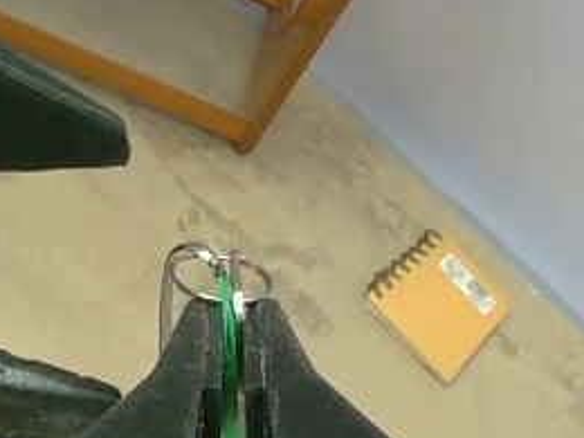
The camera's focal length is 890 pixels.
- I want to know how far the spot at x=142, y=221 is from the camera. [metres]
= 0.578
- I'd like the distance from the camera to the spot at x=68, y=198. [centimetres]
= 56.3
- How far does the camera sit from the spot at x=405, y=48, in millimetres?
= 723
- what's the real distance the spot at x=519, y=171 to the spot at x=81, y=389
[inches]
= 24.0
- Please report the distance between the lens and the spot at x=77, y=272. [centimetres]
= 53.5
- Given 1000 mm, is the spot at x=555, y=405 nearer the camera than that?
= yep
